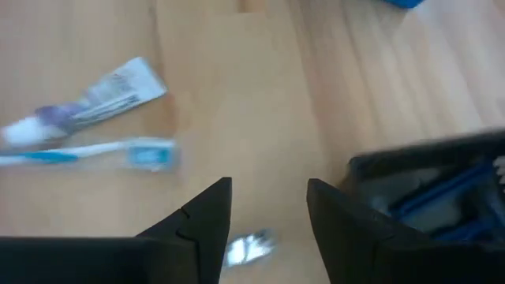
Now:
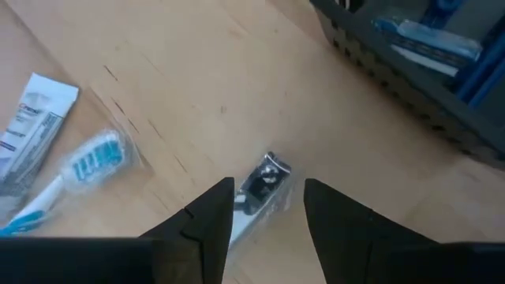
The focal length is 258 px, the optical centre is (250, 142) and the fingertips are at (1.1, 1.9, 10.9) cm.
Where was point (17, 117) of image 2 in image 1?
[110, 82]
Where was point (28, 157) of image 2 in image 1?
[99, 114]
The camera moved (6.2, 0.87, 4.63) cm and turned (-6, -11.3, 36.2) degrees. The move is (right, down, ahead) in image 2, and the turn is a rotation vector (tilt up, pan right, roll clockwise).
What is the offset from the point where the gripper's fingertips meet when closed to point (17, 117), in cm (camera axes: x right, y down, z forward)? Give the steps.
Same point in image 1: (110, 82)
Lens distortion: small
Corrected for the turn = (110, 82) rotated by (6, 11.3, -36.2) degrees = (151, 135)
Disparity in x = 151 - 17 = 134 px
Pixels from centre = 151 - 250 = -99 px
Depth = (focal length * move right - pixels from centre * move ahead) / disparity = (258 * 6.2 - (-99) * 4.63) / 134 = (1599.6 - (-458.37)) / 134 = 2057.97 / 134 = 15.4 cm
Right of the camera: about -14.1 cm
Down from the camera: about -1.5 cm
From the fingertips = (right, down, depth) - fingertips = (-14.1, -1.5, 15.4) - (1.1, 1.9, 10.9) = (-15.2, -3.4, 4.5) cm
Between the fingers? no
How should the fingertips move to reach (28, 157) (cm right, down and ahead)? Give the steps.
Same point in image 1: (99, 114)
Lens distortion: small
Corrected for the turn = (99, 114) rotated by (6, 11.3, -36.2) degrees = (162, 164)
Disparity in x = 162 - 28 = 134 px
Pixels from centre = 162 - 250 = -88 px
Depth = (focal length * move right - pixels from centre * move ahead) / disparity = (258 * 6.2 - (-88) * 4.63) / 134 = (1599.6 - (-407.44)) / 134 = 2007.04 / 134 = 15.0 cm
Right of the camera: about -13.1 cm
Down from the camera: about 0.9 cm
From the fingertips = (right, down, depth) - fingertips = (-13.1, 0.9, 15.0) - (1.1, 1.9, 10.9) = (-14.2, -1.0, 4.1) cm
Between the fingers? no
